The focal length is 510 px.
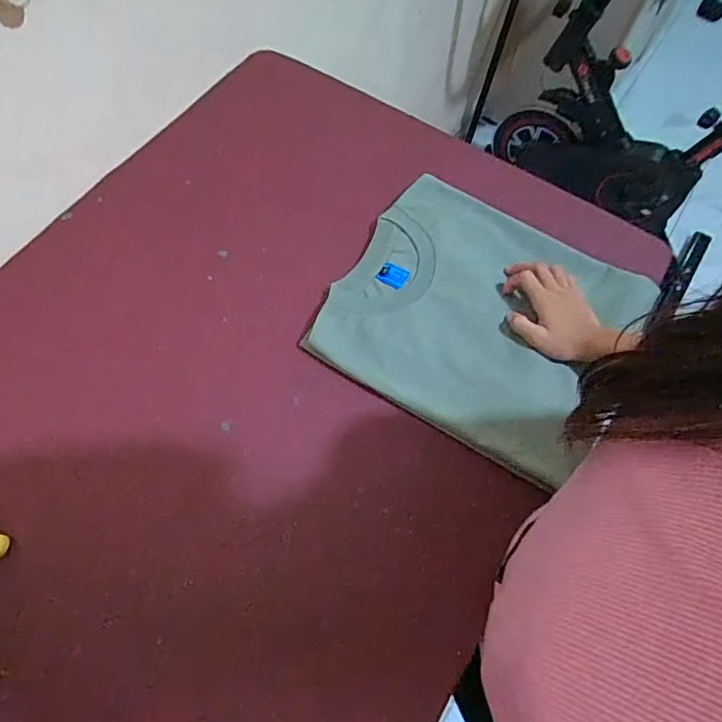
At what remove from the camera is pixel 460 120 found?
2.11 m

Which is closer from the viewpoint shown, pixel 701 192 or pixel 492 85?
pixel 701 192

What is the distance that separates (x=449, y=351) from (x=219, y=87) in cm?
49.4

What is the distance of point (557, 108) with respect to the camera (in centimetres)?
152.5

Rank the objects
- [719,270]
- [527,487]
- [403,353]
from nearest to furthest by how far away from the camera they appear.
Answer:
[527,487]
[403,353]
[719,270]

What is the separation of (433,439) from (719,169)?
5.671 feet

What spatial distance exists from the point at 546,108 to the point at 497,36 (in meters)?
0.48

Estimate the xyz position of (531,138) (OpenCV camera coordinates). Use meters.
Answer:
(0.531, -0.695, 1.593)

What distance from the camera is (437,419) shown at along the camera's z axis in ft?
1.73

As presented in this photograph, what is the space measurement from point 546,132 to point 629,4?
0.35 meters

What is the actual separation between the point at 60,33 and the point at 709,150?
151.6cm

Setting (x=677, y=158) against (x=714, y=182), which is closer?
(x=677, y=158)

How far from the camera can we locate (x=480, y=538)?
19.96 inches

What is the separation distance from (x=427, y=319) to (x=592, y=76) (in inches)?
51.60

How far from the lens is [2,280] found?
0.64 m

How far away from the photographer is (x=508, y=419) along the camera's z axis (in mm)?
520

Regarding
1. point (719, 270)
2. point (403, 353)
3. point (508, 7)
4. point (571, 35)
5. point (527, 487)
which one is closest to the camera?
point (527, 487)

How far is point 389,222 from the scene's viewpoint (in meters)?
0.61

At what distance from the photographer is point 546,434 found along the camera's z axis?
50.4 centimetres

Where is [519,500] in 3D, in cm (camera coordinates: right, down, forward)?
(15.3, 13.4, 49.6)

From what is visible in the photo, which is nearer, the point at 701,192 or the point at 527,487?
the point at 527,487

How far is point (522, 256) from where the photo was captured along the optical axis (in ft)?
1.97

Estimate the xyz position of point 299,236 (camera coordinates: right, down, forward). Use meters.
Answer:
(-0.103, -0.206, 0.843)
